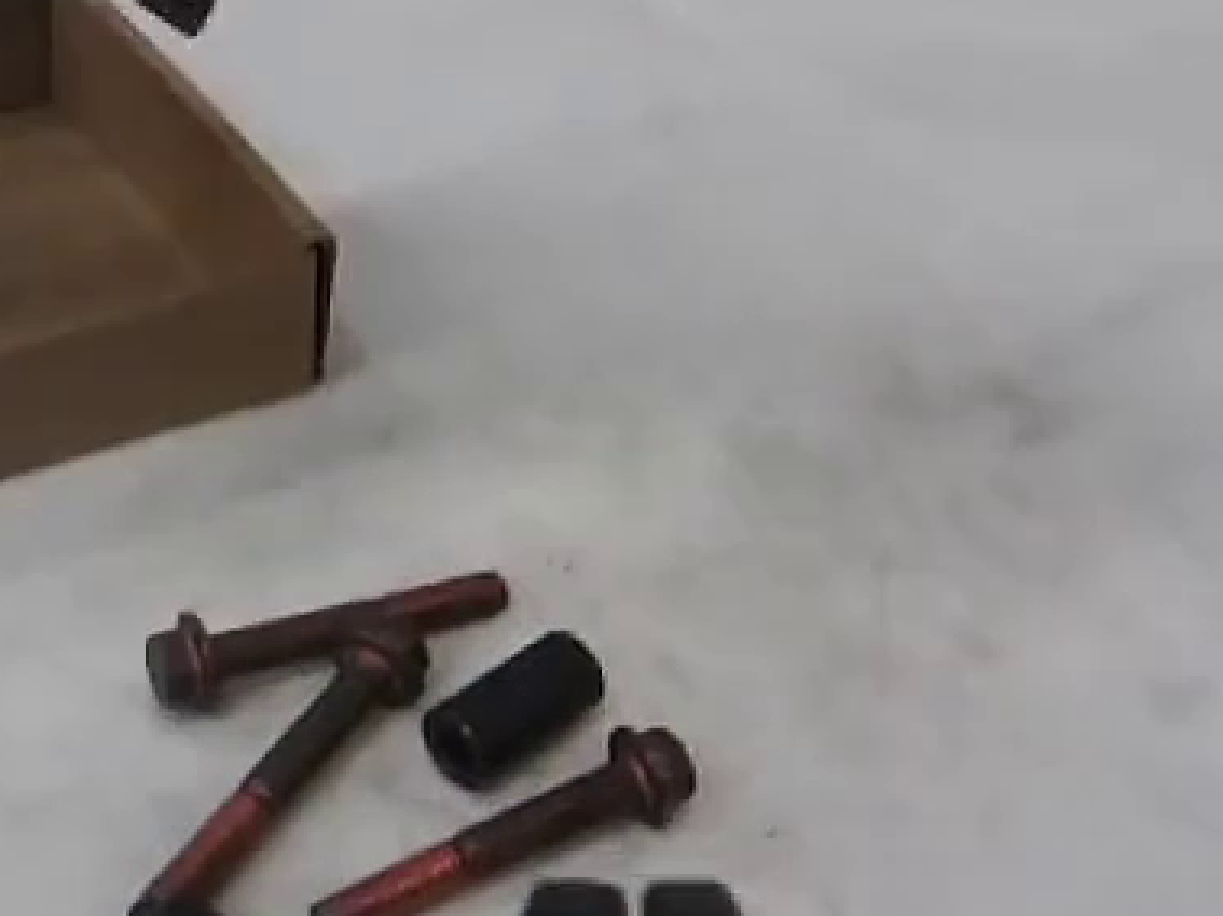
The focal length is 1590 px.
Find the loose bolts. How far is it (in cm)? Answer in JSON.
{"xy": [499, 833], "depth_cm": 28.2}
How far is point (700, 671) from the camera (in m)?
0.332
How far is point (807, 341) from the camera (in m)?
0.427
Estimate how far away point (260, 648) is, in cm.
30.6
